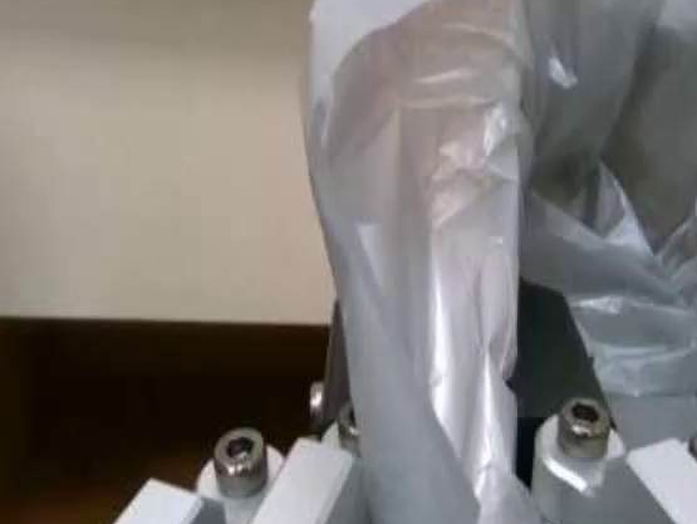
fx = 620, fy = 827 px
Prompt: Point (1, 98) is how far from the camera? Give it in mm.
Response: 273 millimetres

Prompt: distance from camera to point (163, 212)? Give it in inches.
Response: 11.6 inches

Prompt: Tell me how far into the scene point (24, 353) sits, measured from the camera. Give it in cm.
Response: 55.3 centimetres

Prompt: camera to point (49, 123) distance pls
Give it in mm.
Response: 278 millimetres

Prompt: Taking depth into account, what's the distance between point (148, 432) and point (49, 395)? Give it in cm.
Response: 10.7 centimetres

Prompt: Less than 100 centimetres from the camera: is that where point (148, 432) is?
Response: Yep

